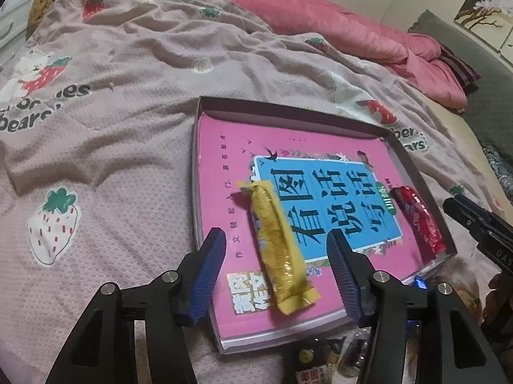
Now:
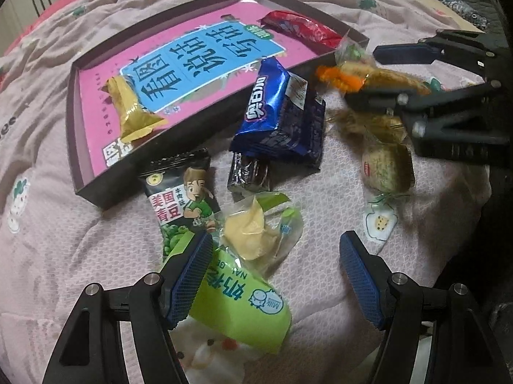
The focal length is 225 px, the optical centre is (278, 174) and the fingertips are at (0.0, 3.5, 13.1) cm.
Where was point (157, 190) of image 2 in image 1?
[306, 367]
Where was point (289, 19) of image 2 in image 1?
[417, 207]
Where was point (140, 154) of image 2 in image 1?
[300, 335]
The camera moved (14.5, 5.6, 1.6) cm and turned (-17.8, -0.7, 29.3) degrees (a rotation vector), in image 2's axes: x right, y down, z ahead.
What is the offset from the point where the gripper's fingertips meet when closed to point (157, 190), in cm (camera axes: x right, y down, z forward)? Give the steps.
Same point in image 1: (306, 367)
Lens distortion: too large to triangulate
Depth: about 12.2 cm
Right of the camera: about -7.3 cm
Down from the camera: about 0.9 cm
Offset = (right, down, depth) - fingertips = (-7.3, 0.9, 12.2) - (0.0, 3.5, 13.1) = (-7.3, -2.6, -0.9) cm
Between the fingers? no
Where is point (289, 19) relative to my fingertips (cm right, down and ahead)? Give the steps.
Same point in image 1: (417, 207)
Lens distortion: too large to triangulate
Depth: about 21.3 cm
Right of the camera: about 1.4 cm
Down from the camera: about -17.9 cm
Offset = (right, down, depth) - fingertips = (1.4, -17.9, 21.3) - (0.0, 3.5, 13.1) = (1.4, -21.4, 8.2) cm
Between the fingers? no
